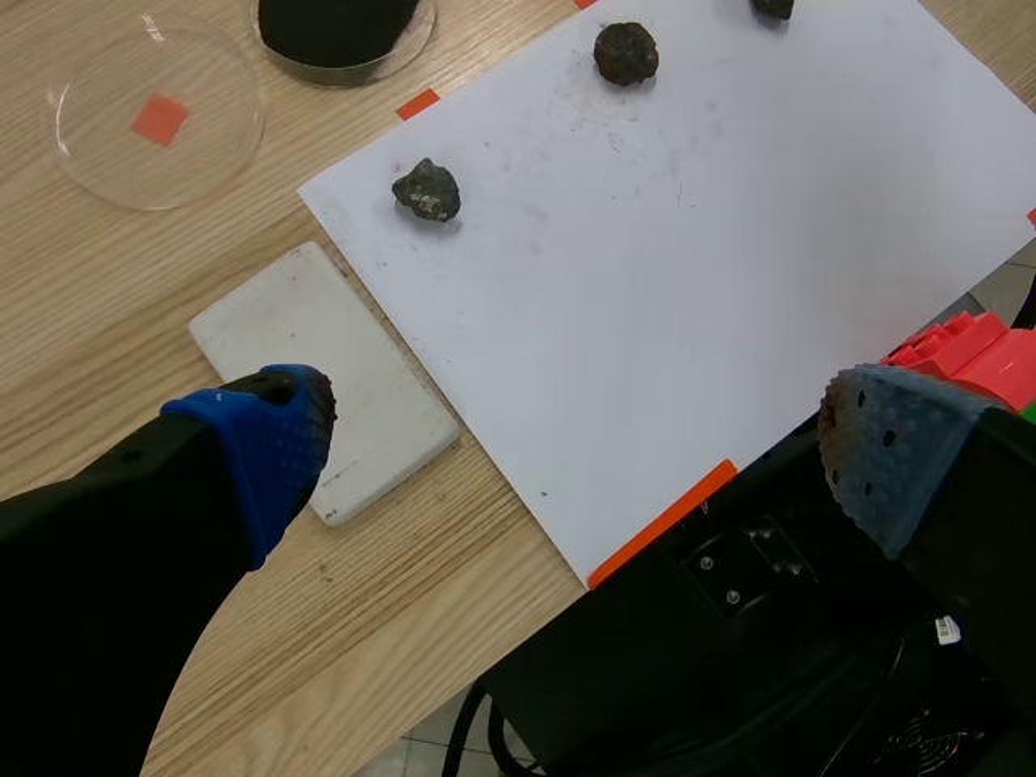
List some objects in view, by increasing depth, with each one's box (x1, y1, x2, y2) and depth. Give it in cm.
- red plastic brick: [882, 312, 1036, 411], 23.3 cm
- dark rock: [392, 159, 461, 222], 26.1 cm
- white paper sheet: [301, 0, 1036, 580], 27.5 cm
- dark rock: [594, 23, 659, 86], 27.7 cm
- white ceramic tile: [971, 264, 1036, 325], 27.9 cm
- clear petri dish: [49, 15, 265, 210], 28.2 cm
- clear petri dish: [246, 0, 437, 87], 29.2 cm

